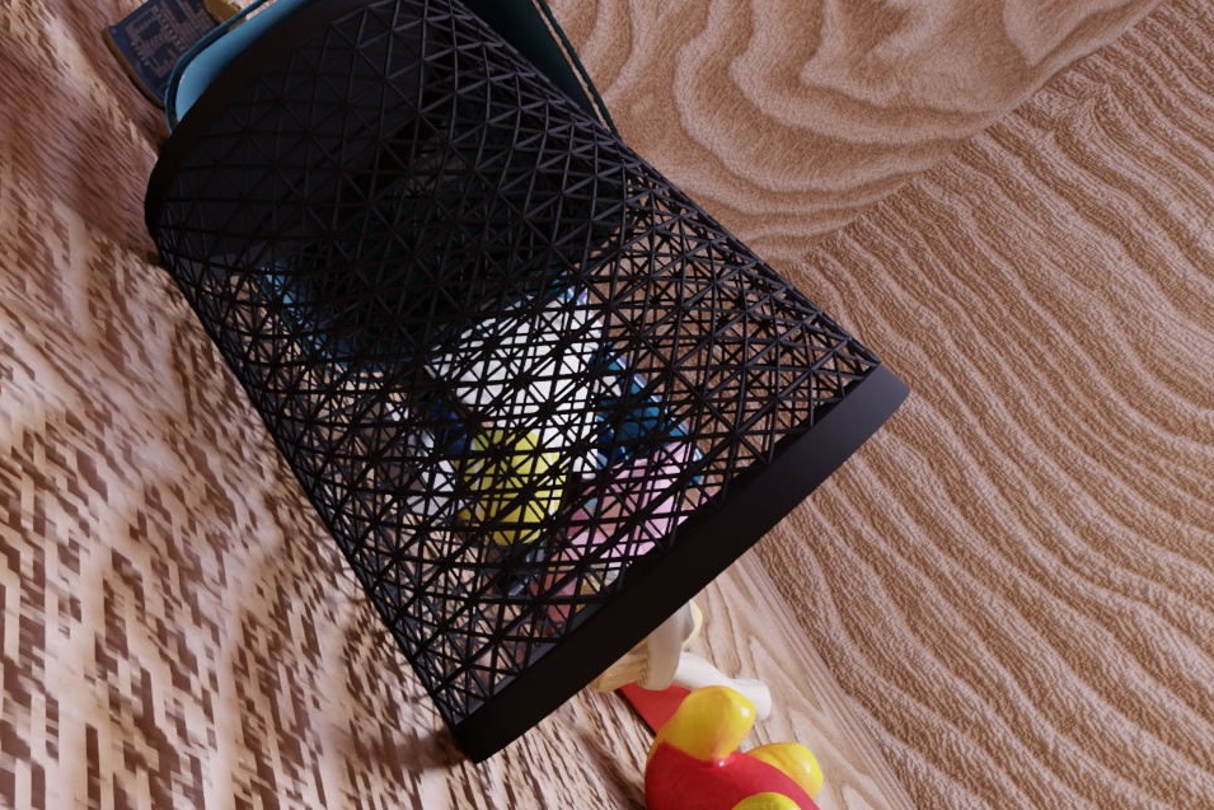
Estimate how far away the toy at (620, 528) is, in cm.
71.9
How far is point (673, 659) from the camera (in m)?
0.65
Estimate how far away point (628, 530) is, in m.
0.80
